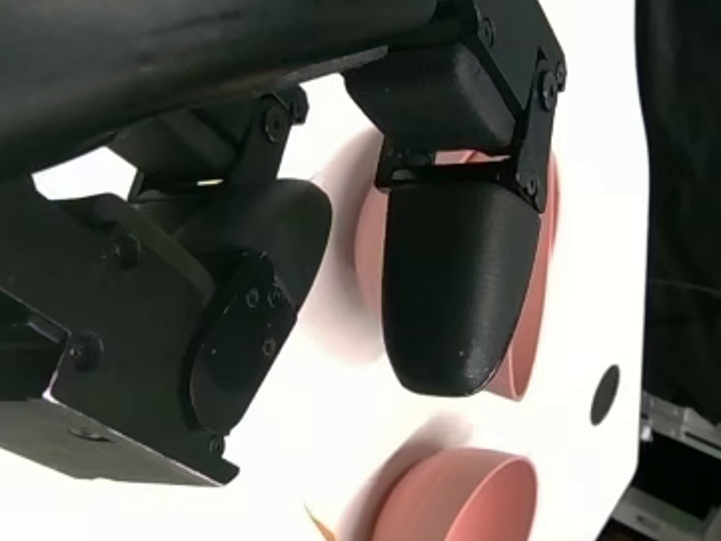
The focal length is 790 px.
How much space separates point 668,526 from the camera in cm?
149.5

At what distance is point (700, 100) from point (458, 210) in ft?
2.800

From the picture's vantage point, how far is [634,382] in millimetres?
776

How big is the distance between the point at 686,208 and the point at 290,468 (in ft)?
2.524

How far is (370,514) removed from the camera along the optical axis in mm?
451

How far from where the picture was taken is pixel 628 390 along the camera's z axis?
30.30 inches

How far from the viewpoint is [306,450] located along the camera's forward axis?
15.17 inches

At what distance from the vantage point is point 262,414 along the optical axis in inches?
13.90

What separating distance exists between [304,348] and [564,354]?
307 mm

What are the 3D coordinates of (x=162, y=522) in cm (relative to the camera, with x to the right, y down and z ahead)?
(-7.6, 9.8, 32.6)

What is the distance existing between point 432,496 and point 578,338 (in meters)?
0.261

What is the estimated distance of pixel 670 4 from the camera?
0.828 m

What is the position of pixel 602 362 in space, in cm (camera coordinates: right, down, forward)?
(21.2, 8.1, 68.0)

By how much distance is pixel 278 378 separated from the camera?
35.3 cm

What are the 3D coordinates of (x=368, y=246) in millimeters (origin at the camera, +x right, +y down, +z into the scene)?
(4, -11, 343)

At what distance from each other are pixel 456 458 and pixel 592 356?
274 mm

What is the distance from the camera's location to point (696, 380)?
1.136 meters

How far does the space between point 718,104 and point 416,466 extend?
64.4 centimetres
